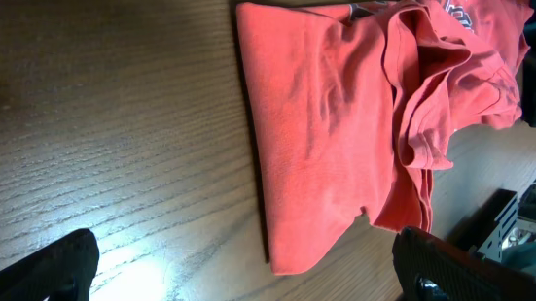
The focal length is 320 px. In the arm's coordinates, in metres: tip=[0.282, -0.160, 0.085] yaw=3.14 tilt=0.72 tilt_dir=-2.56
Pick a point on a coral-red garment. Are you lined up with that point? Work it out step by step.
Coral-red garment: at (376, 74)
Where the gripper would land if it went straight down: (141, 181)
Error right in the picture ~ 0.163 m
Error up in the picture ~ 0.066 m
Picture right, in the arm's axes = (cos(yaw), sin(yaw)) = (cos(3.14), sin(3.14)) = (-1.000, 0.002)
Picture up, in the arm's axes = (-sin(yaw), cos(yaw)) = (-0.002, -1.000)
Move = error right * picture right + error up * picture up = 0.163 * (-1.000, 0.002) + 0.066 * (-0.002, -1.000) = (-0.163, -0.066) m
Goal = tip + move = (0.282, -0.160) + (-0.163, -0.066) = (0.119, -0.226) m
Length of the move = sqrt((-0.163)**2 + (-0.066)**2) = 0.176 m
Lined up (within 0.02 m)? 0.176 >= 0.02, so no
